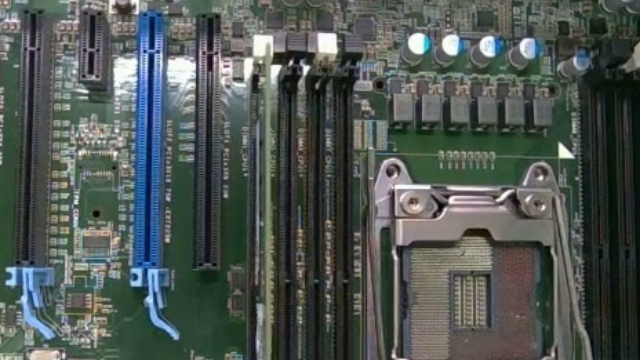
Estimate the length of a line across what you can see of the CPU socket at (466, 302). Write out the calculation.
True span ≈ 7.8 cm
Edge pixels: (366, 302), (577, 302)
Apparent span = 577 − 366 = 211 px
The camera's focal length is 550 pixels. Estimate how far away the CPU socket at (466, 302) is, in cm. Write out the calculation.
Depth = focal length × true span ÷ apparent span = 550 × 7.8 ÷ 211 = 20.3 cm
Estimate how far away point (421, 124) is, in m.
0.201
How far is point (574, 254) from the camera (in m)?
0.203
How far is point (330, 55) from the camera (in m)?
0.185
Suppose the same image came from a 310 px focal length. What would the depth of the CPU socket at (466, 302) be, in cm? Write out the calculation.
Depth = focal length × true span ÷ apparent span = 310 × 7.8 ÷ 211 = 11.5 cm
